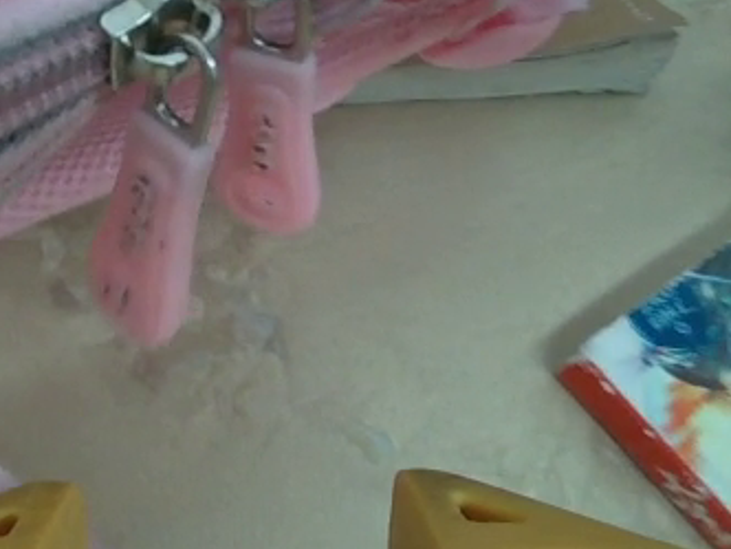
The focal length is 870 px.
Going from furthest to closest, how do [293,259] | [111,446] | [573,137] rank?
[573,137], [293,259], [111,446]

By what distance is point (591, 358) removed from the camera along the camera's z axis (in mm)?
247

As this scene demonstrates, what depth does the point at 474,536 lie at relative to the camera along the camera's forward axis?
0.260 ft

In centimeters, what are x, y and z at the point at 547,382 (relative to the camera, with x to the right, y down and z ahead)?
(5.0, 3.0, 25.7)

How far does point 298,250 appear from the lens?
260 mm

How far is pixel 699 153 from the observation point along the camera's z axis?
0.324 meters

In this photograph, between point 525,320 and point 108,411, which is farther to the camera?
point 525,320

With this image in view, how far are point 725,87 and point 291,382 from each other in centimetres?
21.6

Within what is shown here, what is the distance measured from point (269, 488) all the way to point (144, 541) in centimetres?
3.4

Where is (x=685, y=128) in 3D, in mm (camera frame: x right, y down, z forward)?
(114, -53, 329)

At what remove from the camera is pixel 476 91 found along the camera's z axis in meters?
0.313

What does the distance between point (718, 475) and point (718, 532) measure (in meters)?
0.014

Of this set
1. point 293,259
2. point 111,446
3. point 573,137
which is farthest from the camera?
point 573,137

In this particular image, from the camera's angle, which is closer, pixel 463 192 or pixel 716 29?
pixel 463 192

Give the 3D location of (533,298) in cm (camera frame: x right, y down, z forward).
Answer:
(4.9, 0.7, 27.2)

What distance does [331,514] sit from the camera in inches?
8.70

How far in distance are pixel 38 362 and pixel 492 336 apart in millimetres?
128

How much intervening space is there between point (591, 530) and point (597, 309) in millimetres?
200

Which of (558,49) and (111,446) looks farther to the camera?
(558,49)

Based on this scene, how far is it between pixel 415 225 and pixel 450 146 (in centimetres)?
3.8

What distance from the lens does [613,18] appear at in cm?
31.6

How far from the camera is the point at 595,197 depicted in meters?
0.301

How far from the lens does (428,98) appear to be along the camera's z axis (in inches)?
12.10
